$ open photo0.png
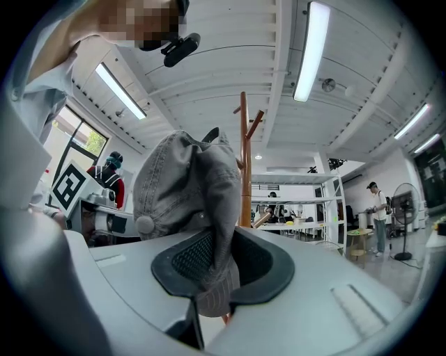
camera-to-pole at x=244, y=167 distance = 0.3 m
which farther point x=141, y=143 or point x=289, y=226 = point x=141, y=143
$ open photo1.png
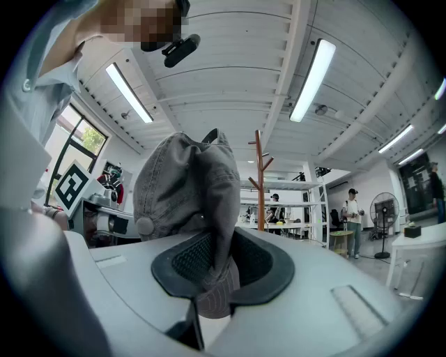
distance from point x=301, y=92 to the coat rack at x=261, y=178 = 1.4 m
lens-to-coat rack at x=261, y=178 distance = 0.6 m
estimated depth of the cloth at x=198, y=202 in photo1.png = 0.1 m
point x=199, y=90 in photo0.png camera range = 1.4 m
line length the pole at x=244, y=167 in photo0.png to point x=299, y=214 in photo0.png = 4.8 m
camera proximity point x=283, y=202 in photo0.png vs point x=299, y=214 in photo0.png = point x=283, y=202 in photo0.png
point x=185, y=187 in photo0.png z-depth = 0.1 m
